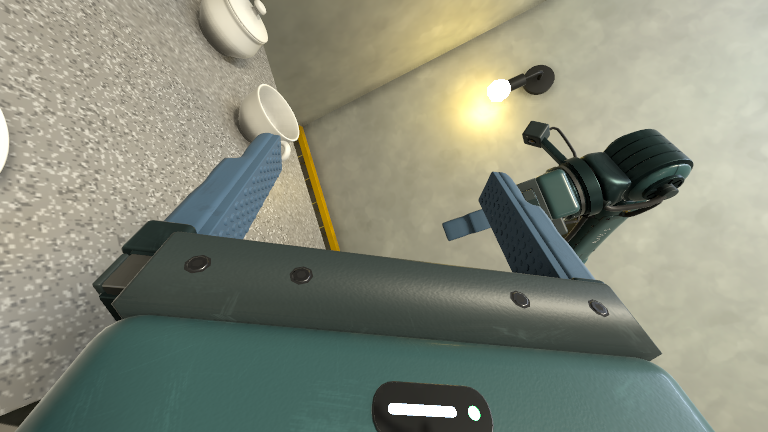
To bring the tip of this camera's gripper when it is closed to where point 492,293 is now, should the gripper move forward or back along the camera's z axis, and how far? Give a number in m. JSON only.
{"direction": "back", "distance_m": 0.085}

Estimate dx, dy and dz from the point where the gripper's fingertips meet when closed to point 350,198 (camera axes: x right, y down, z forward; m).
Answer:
(-0.132, -0.043, 0.929)

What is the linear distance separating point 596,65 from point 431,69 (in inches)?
20.01

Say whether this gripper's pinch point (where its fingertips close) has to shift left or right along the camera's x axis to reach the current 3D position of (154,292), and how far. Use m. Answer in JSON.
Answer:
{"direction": "left", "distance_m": 0.044}

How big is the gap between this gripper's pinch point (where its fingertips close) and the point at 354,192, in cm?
93.4

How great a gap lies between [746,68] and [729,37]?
0.320ft

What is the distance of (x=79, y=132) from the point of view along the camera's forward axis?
8.86 inches

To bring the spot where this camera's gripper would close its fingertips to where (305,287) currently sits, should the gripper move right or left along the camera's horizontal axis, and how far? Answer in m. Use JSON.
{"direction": "left", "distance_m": 0.018}

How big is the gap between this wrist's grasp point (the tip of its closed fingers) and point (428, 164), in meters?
0.875

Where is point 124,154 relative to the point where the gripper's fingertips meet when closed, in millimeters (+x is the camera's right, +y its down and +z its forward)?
(-235, -31, 100)

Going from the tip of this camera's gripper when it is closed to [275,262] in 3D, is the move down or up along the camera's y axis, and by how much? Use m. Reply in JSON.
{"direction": "down", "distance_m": 0.035}

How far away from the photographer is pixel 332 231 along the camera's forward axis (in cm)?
107.7

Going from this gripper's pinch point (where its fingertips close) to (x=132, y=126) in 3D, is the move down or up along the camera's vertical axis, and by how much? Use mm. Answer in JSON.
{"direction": "up", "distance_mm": 61}

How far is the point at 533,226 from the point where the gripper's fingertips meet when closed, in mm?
75

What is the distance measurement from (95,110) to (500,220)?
1.107 ft

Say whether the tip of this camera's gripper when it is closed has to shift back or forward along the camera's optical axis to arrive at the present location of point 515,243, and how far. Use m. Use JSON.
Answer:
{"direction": "back", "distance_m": 0.031}

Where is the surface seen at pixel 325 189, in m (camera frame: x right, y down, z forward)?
(-0.233, -0.106, 1.112)

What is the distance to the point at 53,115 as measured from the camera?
0.699 feet

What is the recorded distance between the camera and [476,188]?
0.946 m

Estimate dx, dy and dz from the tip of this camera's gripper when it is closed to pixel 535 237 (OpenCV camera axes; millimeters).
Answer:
(58, 33, -41)
